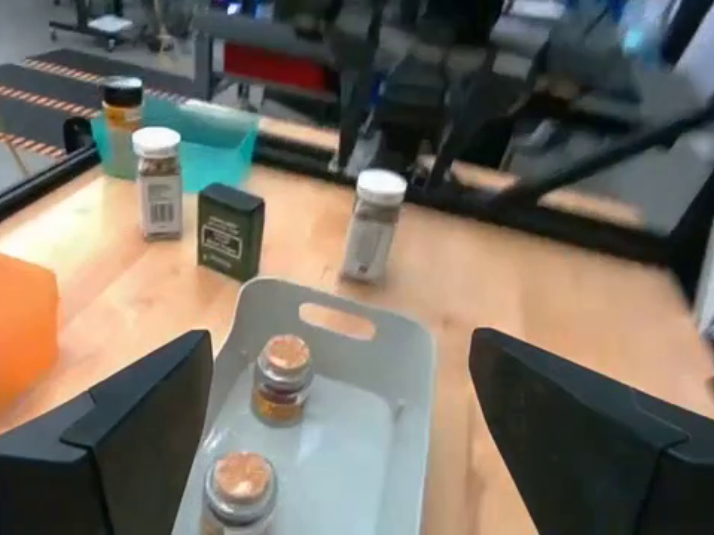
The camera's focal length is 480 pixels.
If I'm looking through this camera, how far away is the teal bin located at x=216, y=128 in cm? 66.0
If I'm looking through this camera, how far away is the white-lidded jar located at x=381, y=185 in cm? 43.7
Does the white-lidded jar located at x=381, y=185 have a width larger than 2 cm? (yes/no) yes
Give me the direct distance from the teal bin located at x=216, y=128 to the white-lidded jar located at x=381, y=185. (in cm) 31.2
